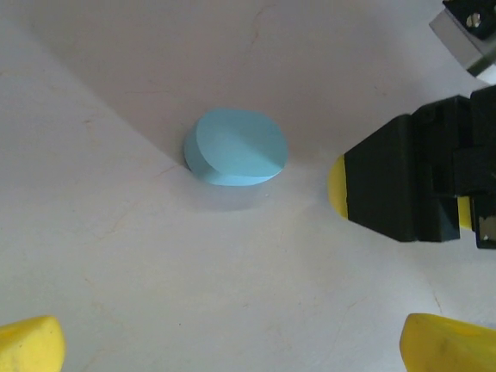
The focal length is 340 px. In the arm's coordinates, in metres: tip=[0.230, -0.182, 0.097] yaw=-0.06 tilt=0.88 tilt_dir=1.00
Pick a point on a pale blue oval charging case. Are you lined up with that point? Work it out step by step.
Pale blue oval charging case: pixel (234, 148)
Going straight down, the gripper lands at: (144, 322)
Error right in the picture ≈ 0.035 m
Error up in the picture ≈ 0.087 m
Picture right, in the arm's axes = (cos(yaw), sin(yaw)) = (cos(-0.06), sin(-0.06)) = (0.998, -0.060)
Picture up, in the arm's axes = (-sin(yaw), cos(yaw)) = (0.060, 0.998)
Move = error right × picture right + error up × picture up = 0.035 × (0.998, -0.060) + 0.087 × (0.060, 0.998) = (0.040, 0.085) m
New position = tip + move = (0.230, -0.182) + (0.040, 0.085) = (0.270, -0.097) m
Length of the move = √(0.040² + 0.085²) = 0.094 m
Lined up (within 0.02 m)? 0.094 ≥ 0.02, so no
